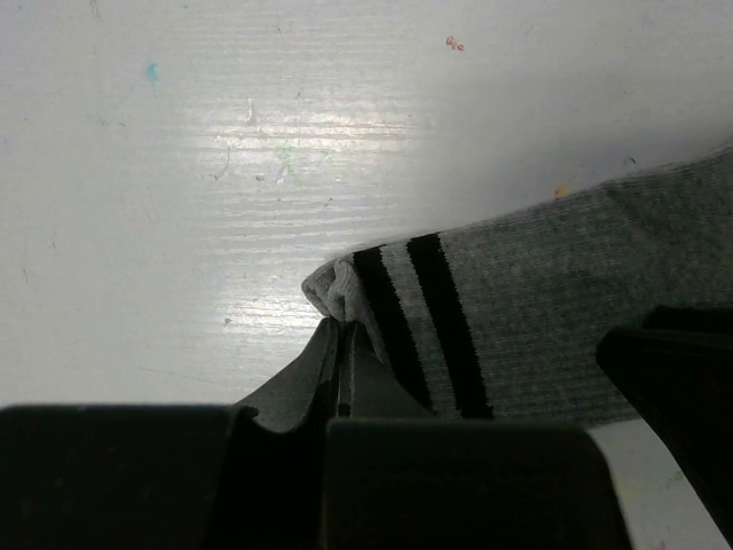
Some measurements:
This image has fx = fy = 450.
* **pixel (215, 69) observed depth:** 6 in
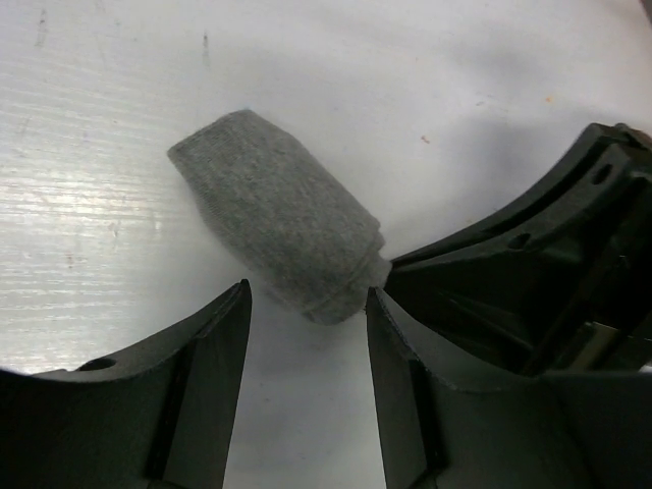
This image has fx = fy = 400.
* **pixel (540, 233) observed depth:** 5 in
